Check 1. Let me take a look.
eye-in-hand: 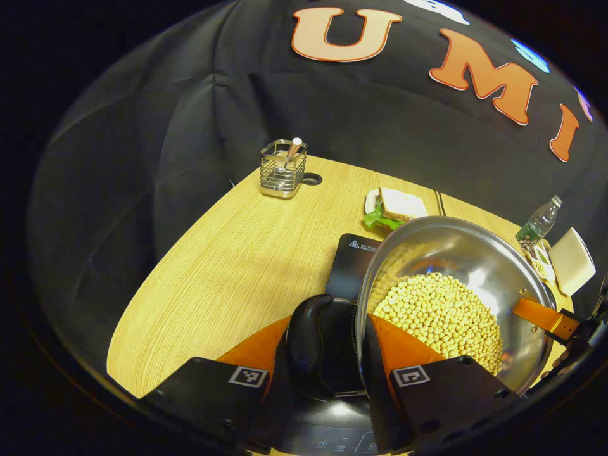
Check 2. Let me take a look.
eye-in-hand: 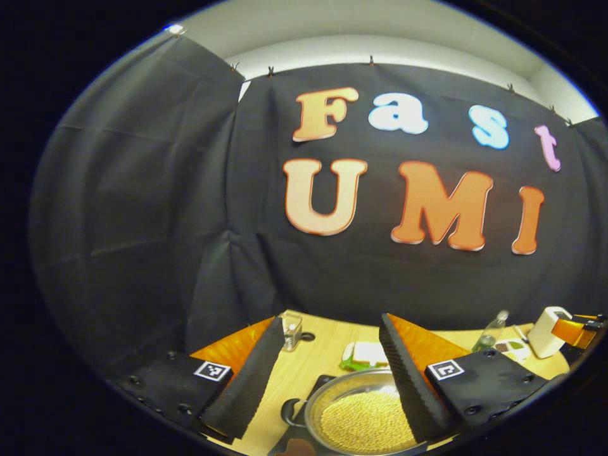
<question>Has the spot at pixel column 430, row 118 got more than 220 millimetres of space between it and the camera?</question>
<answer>Yes.</answer>
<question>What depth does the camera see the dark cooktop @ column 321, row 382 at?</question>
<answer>Around 328 millimetres.</answer>
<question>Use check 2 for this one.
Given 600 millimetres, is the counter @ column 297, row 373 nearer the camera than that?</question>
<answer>Yes.</answer>
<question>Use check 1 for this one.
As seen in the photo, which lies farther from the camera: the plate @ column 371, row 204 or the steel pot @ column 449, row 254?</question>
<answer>I think the plate.</answer>
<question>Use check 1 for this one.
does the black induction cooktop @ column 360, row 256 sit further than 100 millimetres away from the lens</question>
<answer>Yes.</answer>
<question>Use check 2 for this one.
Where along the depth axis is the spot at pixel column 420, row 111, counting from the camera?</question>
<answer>Maybe 544 millimetres.</answer>
